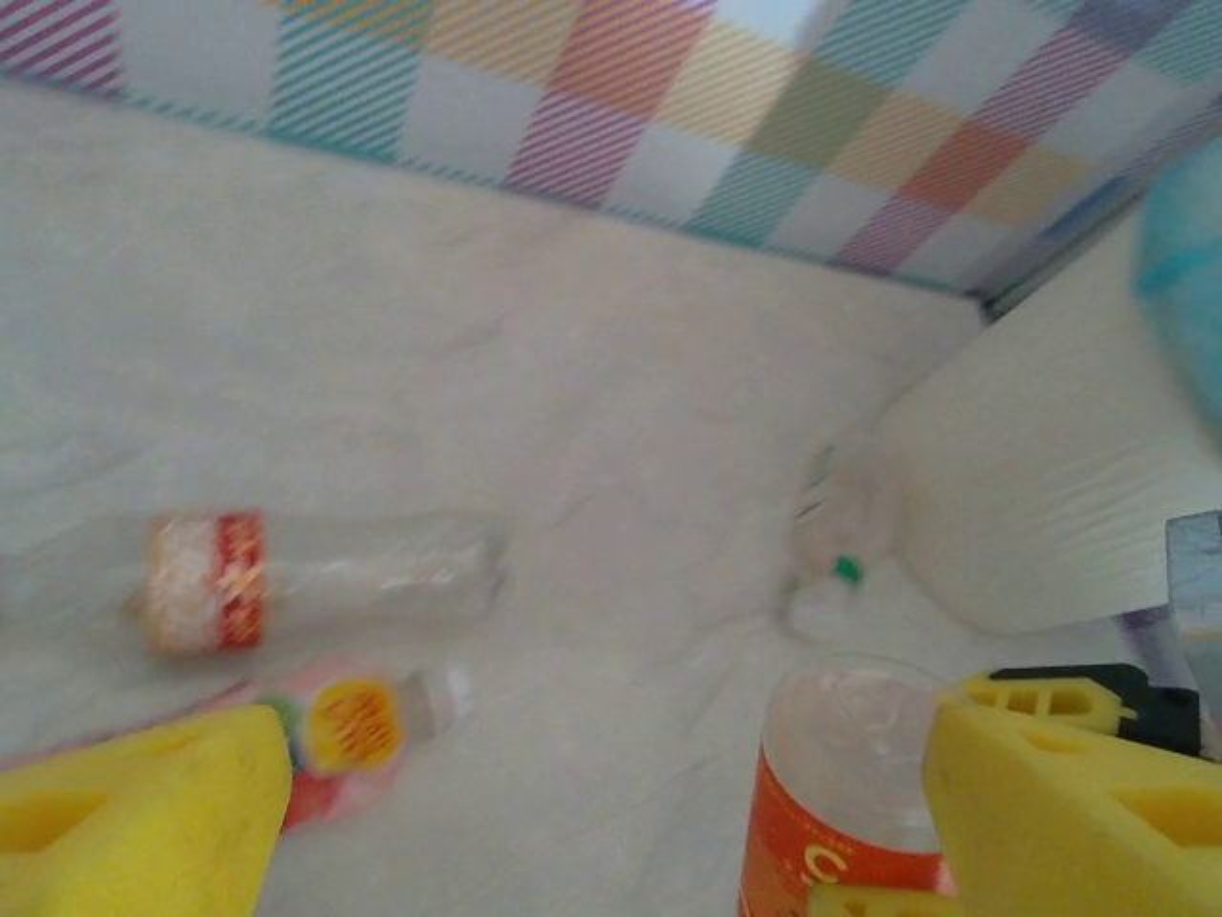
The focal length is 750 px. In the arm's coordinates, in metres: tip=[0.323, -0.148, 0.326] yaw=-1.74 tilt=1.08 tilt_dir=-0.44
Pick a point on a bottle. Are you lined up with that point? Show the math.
Bottle: at (210, 577)
Spot straight below the gripper: (293, 874)
Error right in the picture ≈ -0.062 m
Error up in the picture ≈ 0.105 m
Picture right, in the arm's axes = (cos(yaw), sin(yaw)) = (cos(-1.74), sin(-1.74)) = (-0.168, -0.986)
Picture up, in the arm's axes = (-sin(yaw), cos(yaw)) = (0.986, -0.168)
Move = error right · picture right + error up · picture up = -0.062 · (-0.168, -0.986) + 0.105 · (0.986, -0.168) = (0.114, 0.043) m
New position = tip + move = (0.323, -0.148) + (0.114, 0.043) = (0.437, -0.105) m
Length of the move = √(0.114² + 0.043²) = 0.122 m
Lined up (within 0.02 m)? 0.122 ≥ 0.02, so no
